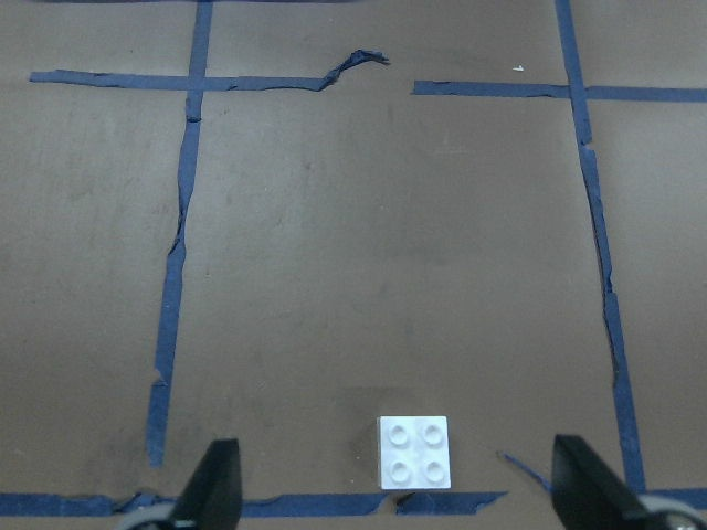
[INFO] camera range gap the spot at (425, 179) over the spot at (67, 369): 4.0 cm.
[INFO] camera proximity the spot at (631, 30) vs the spot at (430, 253): The spot at (430, 253).
[INFO] the spot at (127, 210) depth from viewpoint: 29.0 cm.
[INFO] farther target (the spot at (203, 246), the spot at (405, 19)): The spot at (405, 19).
[INFO] the spot at (127, 210) → the spot at (67, 369) length: 9.1 cm.
